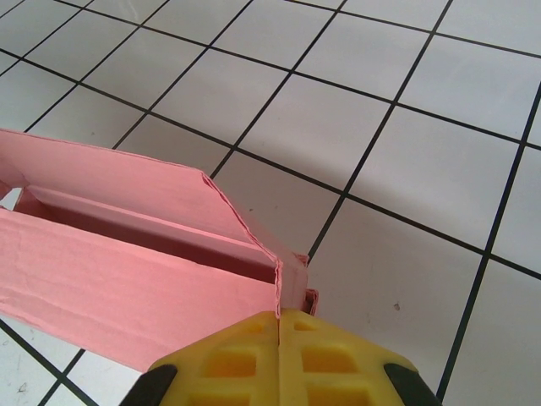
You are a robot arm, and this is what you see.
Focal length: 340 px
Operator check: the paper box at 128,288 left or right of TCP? Left
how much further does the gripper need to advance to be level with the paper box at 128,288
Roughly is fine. ~0.03 meters
